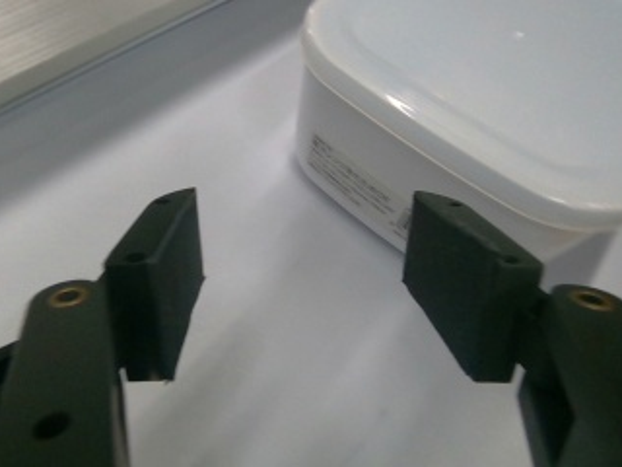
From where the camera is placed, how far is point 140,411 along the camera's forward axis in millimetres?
124

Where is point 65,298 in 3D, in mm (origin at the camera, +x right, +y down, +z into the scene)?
(-44, 12, 72)

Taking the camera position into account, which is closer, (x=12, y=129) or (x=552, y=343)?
(x=552, y=343)

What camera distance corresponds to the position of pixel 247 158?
0.594 ft

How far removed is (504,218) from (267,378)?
3.39 inches

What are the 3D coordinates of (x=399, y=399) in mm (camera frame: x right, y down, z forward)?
(28, 54, 140)

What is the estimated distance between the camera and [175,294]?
8.8 cm

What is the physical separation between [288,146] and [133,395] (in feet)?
0.386

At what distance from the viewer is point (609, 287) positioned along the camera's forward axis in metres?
0.179

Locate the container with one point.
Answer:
(508, 107)

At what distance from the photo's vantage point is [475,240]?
0.278 feet

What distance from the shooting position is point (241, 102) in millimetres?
197

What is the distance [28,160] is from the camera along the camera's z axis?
0.161m

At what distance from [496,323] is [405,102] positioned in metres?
0.064

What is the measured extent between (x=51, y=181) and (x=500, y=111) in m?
0.161

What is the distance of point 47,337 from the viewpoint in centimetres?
6.1

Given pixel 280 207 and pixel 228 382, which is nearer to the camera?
pixel 228 382

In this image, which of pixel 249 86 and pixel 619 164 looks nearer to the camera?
pixel 619 164
